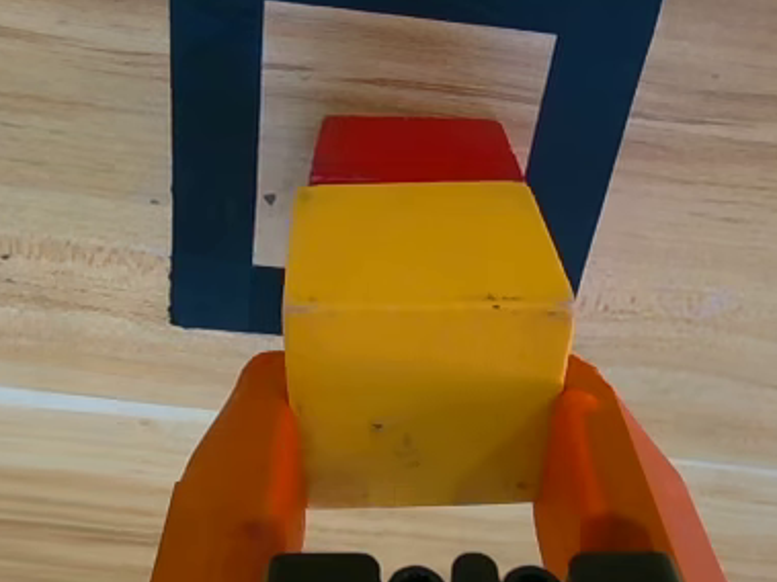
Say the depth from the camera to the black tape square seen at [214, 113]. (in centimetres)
Around 18.0 centimetres.
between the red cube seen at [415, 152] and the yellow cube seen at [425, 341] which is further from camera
The red cube is the farther one.
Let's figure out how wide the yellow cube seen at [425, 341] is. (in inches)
Approximately 1.7 inches.
